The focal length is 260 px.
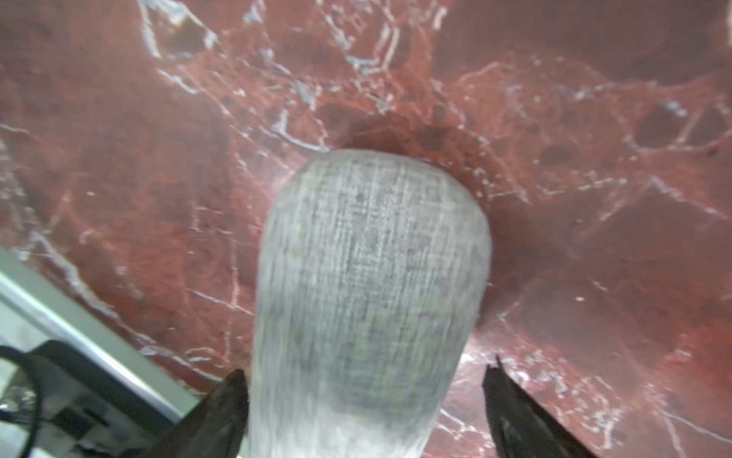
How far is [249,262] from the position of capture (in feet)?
0.36

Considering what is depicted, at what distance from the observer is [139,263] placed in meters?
0.12

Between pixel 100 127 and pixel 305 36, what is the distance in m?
0.08

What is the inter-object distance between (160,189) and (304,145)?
0.06m

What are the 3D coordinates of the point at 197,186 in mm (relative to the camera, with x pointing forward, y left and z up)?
(99, 63, 15)

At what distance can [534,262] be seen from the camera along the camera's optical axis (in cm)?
9.3

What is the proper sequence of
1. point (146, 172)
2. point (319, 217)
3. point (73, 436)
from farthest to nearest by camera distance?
point (73, 436) → point (146, 172) → point (319, 217)

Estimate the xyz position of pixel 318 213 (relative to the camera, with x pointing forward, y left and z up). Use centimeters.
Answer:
(6.9, 1.2, 0.4)

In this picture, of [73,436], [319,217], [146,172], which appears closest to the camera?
[319,217]

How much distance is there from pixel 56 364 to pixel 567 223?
24.5 cm

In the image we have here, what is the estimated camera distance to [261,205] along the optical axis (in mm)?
99

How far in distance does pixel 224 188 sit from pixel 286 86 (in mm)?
42

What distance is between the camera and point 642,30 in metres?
0.07

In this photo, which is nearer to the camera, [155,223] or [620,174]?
[620,174]

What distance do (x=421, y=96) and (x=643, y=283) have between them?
97 millimetres

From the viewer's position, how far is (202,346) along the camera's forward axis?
129 mm

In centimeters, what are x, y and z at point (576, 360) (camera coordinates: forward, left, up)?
(10.5, -8.3, -4.9)

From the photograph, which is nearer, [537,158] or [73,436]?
[537,158]

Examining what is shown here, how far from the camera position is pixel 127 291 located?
4.81 inches

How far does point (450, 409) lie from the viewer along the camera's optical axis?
0.12 metres

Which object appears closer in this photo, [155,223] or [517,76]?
[517,76]

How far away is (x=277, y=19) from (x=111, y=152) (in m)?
0.08

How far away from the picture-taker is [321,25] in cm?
7.7
